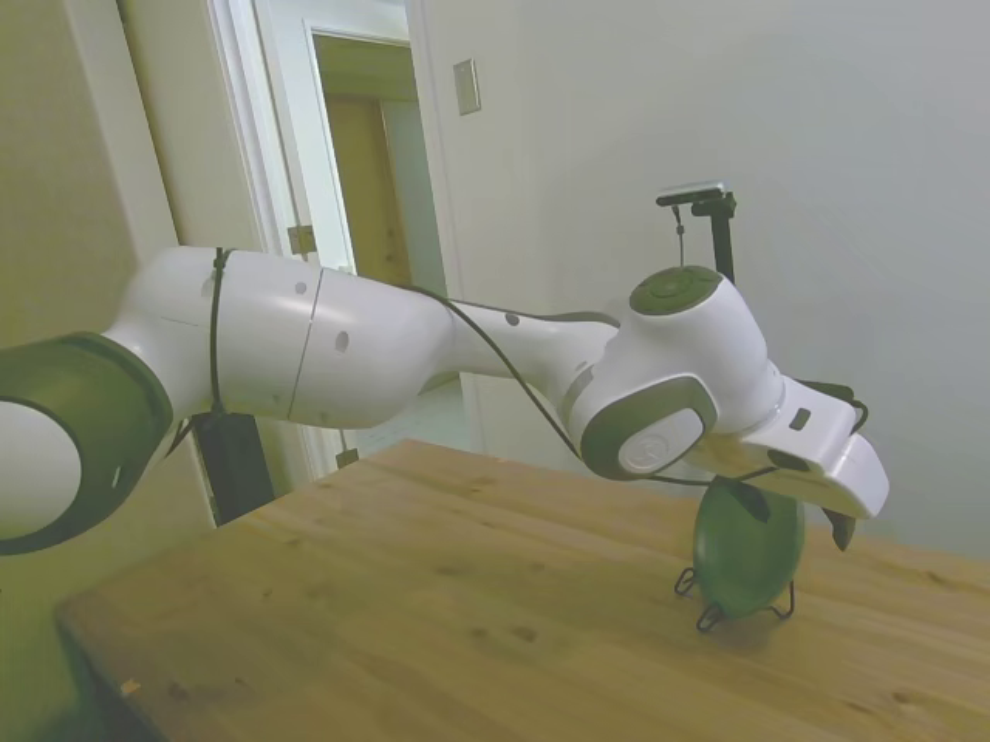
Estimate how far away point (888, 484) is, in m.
0.501
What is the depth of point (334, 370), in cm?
37.6
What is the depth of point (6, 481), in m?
0.283
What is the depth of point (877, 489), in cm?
49.2
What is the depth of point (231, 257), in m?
0.376
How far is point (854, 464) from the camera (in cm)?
48.0
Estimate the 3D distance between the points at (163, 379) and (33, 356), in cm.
6.3
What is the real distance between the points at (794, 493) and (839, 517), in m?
0.043
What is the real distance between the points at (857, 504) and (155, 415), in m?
0.509
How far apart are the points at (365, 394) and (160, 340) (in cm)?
12.2
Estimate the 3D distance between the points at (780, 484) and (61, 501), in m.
0.539
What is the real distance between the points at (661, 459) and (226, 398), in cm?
31.5
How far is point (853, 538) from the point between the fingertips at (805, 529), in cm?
4.9
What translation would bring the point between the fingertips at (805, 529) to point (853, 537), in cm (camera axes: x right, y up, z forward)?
2.4, 0.4, -4.4
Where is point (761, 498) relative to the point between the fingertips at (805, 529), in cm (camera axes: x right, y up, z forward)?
-3.7, 2.8, 1.9
